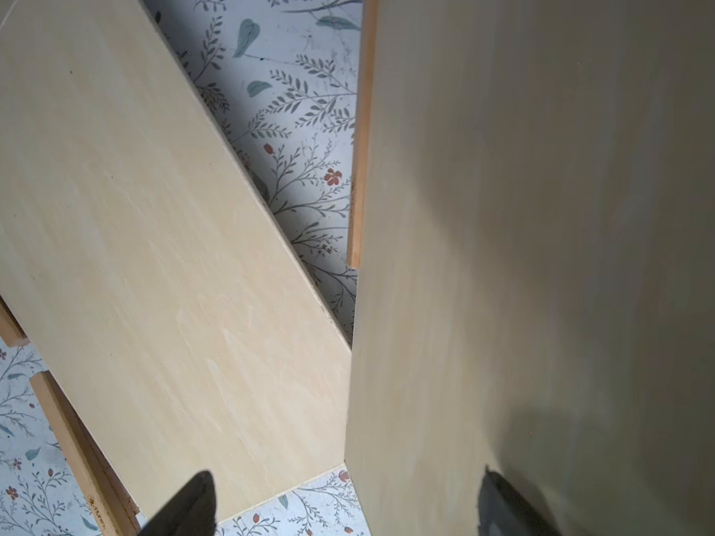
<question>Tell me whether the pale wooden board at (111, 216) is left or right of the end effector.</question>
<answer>From what I can see, left.</answer>
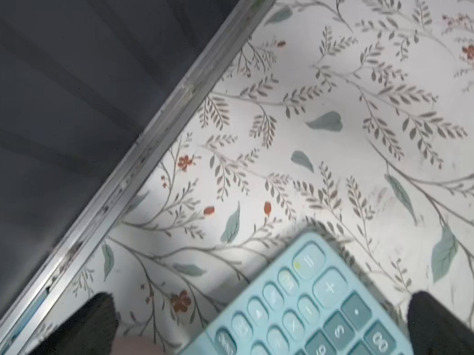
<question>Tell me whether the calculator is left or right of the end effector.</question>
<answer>From what I can see, right.</answer>
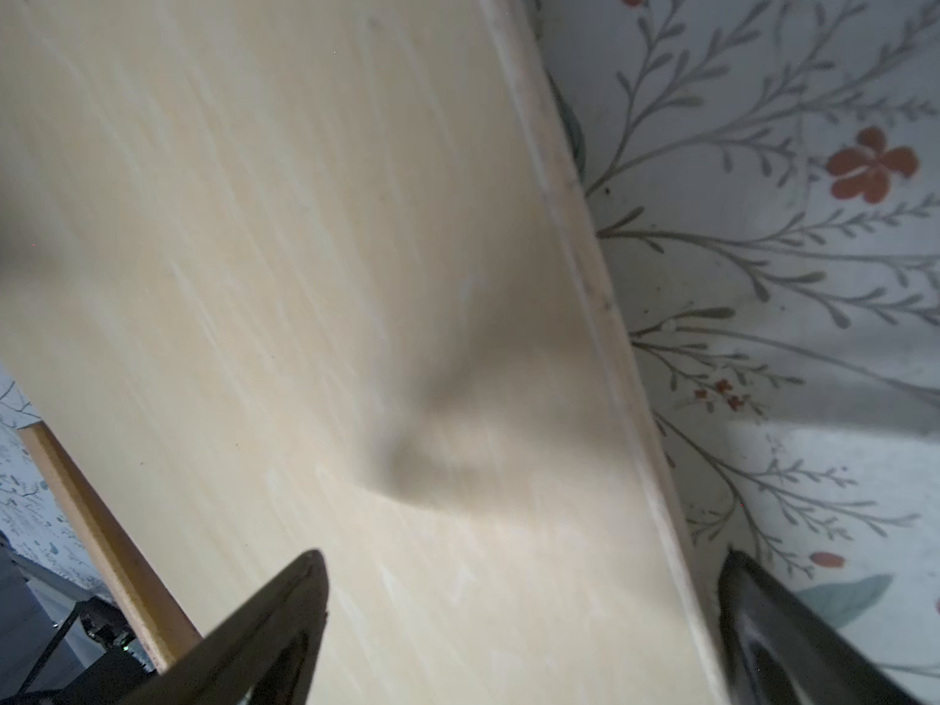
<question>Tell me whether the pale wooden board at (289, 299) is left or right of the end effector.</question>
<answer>From what I can see, left.</answer>
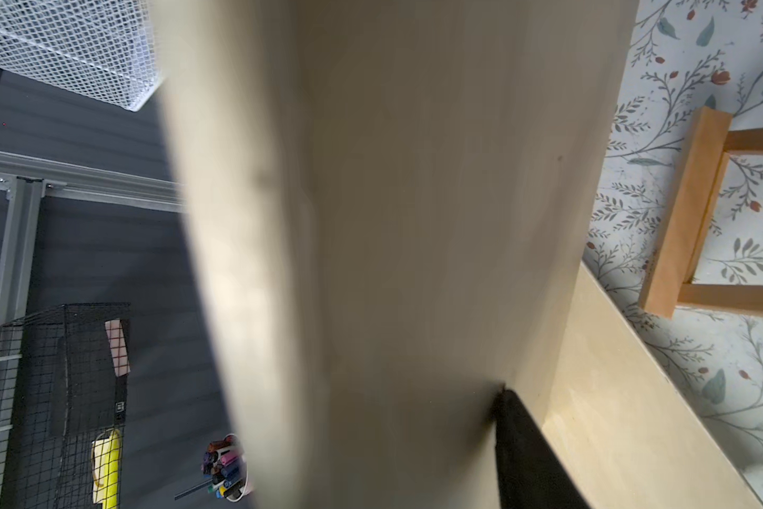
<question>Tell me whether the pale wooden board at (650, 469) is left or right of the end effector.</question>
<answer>From what I can see, right.</answer>
